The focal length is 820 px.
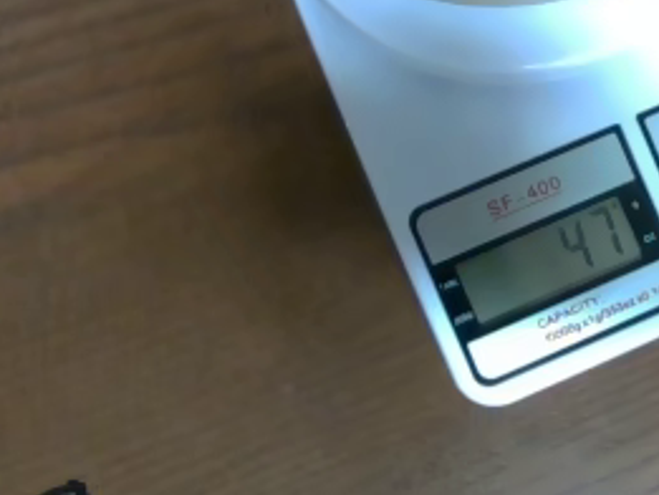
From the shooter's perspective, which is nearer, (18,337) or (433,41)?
(433,41)

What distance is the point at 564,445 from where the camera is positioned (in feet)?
0.79

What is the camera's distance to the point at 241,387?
263 mm

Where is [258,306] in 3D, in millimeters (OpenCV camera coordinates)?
(-20, 19, 265)

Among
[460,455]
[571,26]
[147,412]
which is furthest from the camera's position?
[147,412]

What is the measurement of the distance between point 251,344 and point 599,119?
126mm

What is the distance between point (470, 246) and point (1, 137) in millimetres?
157

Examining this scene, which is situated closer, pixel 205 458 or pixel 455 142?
pixel 455 142

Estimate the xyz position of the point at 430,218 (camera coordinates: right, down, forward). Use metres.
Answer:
(0.030, -0.008, 0.238)

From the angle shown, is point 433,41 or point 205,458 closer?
point 433,41

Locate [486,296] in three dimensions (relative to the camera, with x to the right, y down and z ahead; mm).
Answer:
(45, 14, 234)

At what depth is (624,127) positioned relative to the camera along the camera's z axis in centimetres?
23.1

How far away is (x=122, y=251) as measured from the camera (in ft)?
0.91

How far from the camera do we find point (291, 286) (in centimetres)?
26.4

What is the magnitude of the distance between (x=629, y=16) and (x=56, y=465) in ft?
0.72

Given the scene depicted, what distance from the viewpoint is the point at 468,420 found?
247mm

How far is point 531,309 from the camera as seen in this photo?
23.2cm

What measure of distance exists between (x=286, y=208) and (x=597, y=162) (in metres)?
0.10

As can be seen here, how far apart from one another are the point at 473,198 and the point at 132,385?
0.12m

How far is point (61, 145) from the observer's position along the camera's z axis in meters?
0.29

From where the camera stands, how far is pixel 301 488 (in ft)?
0.83

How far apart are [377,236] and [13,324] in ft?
0.38

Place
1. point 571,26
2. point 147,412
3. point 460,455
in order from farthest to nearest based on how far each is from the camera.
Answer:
1. point 147,412
2. point 460,455
3. point 571,26
